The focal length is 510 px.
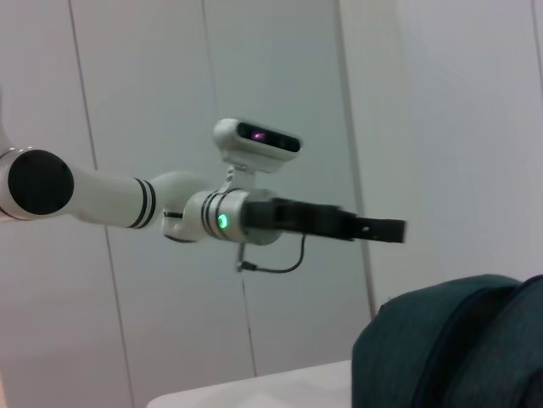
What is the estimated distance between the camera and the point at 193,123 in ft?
4.633

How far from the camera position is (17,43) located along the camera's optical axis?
1378 millimetres

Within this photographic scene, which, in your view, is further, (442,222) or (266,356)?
(266,356)

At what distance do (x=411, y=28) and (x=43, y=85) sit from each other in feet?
3.210

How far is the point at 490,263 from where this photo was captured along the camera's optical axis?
82.7 cm

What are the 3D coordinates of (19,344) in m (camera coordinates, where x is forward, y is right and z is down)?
(1.422, -0.705, 0.381)

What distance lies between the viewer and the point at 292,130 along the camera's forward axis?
141.0 cm

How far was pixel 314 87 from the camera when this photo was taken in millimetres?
1397

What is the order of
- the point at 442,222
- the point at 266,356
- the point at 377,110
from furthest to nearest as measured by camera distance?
the point at 266,356 → the point at 377,110 → the point at 442,222

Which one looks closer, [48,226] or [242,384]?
[242,384]

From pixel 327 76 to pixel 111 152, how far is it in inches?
24.59

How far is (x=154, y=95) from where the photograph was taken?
4.611 ft

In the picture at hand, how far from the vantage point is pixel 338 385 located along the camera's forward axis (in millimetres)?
711

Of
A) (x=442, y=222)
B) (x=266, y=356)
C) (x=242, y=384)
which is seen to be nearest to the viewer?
(x=242, y=384)

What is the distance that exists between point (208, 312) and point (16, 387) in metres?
0.562

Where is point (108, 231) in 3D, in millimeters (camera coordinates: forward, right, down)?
(1432, -469, 72)

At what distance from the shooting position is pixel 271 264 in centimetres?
144.0

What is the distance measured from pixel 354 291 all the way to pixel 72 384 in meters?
0.821

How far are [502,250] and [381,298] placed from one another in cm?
62.5

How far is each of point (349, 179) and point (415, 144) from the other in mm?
412

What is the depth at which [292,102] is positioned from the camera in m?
1.402

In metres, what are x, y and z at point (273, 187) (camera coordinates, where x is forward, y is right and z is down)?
(1.425, -0.010, -0.050)
